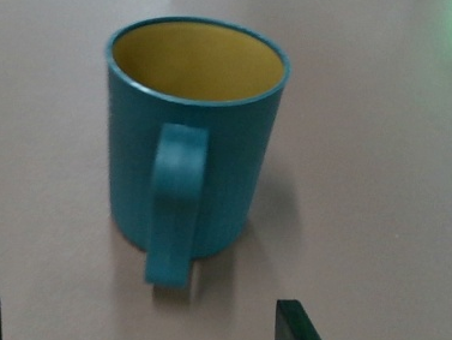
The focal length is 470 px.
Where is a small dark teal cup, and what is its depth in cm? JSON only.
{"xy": [196, 83], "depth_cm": 24.6}
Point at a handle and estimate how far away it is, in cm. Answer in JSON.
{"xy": [182, 147], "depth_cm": 16.7}
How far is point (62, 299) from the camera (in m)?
0.206
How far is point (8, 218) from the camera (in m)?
0.242
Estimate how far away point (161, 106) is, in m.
0.174
